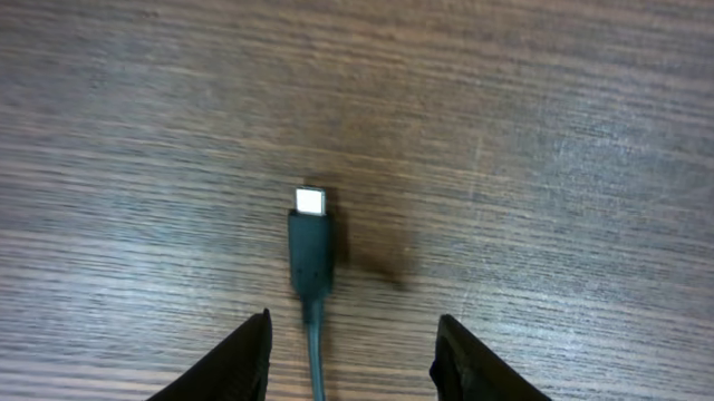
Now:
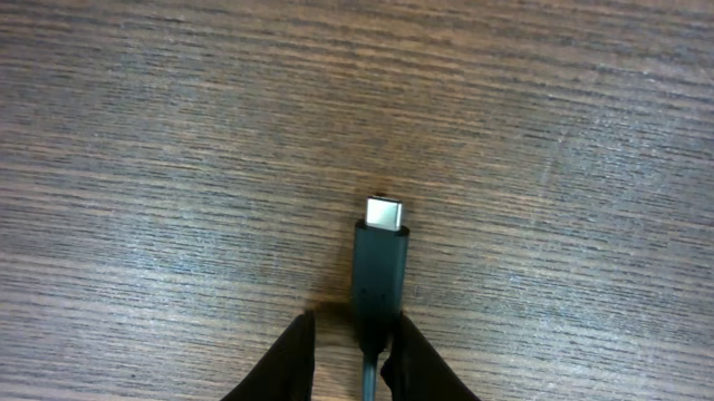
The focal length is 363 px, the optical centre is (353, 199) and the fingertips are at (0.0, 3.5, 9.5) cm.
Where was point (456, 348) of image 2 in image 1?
[410, 310]
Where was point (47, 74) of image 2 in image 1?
[35, 59]
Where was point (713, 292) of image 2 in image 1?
[621, 254]
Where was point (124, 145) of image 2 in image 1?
[106, 125]
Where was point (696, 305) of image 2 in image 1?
[610, 266]
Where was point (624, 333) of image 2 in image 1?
[553, 293]
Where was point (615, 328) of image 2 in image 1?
[545, 288]
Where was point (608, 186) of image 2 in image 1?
[532, 162]
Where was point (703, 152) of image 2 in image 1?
[604, 131]
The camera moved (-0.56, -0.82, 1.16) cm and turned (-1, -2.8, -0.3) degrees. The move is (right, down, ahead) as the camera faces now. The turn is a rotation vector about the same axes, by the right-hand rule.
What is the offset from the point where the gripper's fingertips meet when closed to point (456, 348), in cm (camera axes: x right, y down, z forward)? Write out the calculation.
In image 1: (410, 310)
Lens distortion: small
With the camera's turn undone = (410, 310) rotated by (1, 2.8, 0.3) degrees = (427, 304)
Parallax in y = 304 - 348 = -44 px
Pixels from centre = 304 - 199 = 105 px
Depth = (focal length * move down - pixels from centre * move ahead) / parallax = (363 * (-0.82) - 105 * 1.16) / (-44) = (-297.66 - 121.8) / (-44) = -419.46 / (-44) = 9.5 cm
Right of the camera = (x - centre x) * depth / focal length = (456 - 353) * 9.5 / 363 = 2.7 cm
Down from the camera = (y - centre y) * depth / focal length = (348 - 199) * 9.5 / 363 = 3.9 cm
Offset = (right, down, depth) - fingertips = (2.7, 3.9, 9.5) - (0.0, 3.5, 9.5) = (2.7, 0.4, 0.0) cm
Is that point where the fingertips would close? maybe
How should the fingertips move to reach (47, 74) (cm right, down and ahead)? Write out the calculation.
In image 1: (35, 59)
Lens distortion: small
With the camera's turn undone = (35, 59) rotated by (1, 2.8, 0.3) degrees = (64, 56)
Parallax in y = 56 - 74 = -18 px
Pixels from centre = 56 - 199 = -143 px
Depth = (focal length * move down - pixels from centre * move ahead) / parallax = (363 * (-0.82) - (-143) * 1.16) / (-18) = (-297.66 - (-165.88)) / (-18) = -131.78 / (-18) = 7.3 cm
Right of the camera = (x - centre x) * depth / focal length = (47 - 353) * 7.3 / 363 = -6.2 cm
Down from the camera = (y - centre y) * depth / focal length = (74 - 199) * 7.3 / 363 = -2.5 cm
Offset = (right, down, depth) - fingertips = (-6.2, -2.5, 7.3) - (0.0, 3.5, 9.5) = (-6.2, -6.0, -2.2) cm
Is that point where the fingertips would close? no
